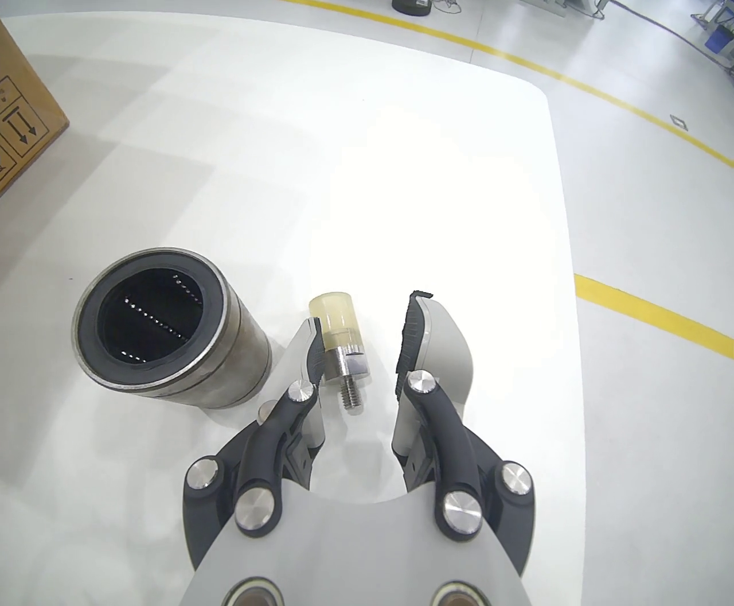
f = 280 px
Which is the more distant of the spot at pixel [254, 400] and the spot at pixel [646, 288]? Use a full sentence. Of the spot at pixel [254, 400] and the spot at pixel [646, 288], the one farther from the camera is the spot at pixel [646, 288].
Which is the more distant of the spot at pixel [648, 71] and the spot at pixel [666, 384]? Use a full sentence. Of the spot at pixel [648, 71] and the spot at pixel [666, 384], the one farther from the camera is the spot at pixel [648, 71].
Which is the more distant of the spot at pixel [210, 341] and the spot at pixel [672, 306]? Use a full sentence. Of the spot at pixel [210, 341] and the spot at pixel [672, 306], the one farther from the camera is the spot at pixel [672, 306].
The spot at pixel [619, 488] is how far from the camera? Use a full sentence. The spot at pixel [619, 488] lies at roughly 0.778 m from the camera.
The spot at pixel [646, 288] to the spot at pixel [672, 306], how far? Reply in plain English. Straight-line distance, the spot at pixel [646, 288] to the spot at pixel [672, 306]: 0.124 m.
How far is the spot at pixel [619, 488] away from the spot at pixel [666, 384]? Use a full sentence. The spot at pixel [666, 384] lies at a distance from the spot at pixel [619, 488] of about 0.419 m.
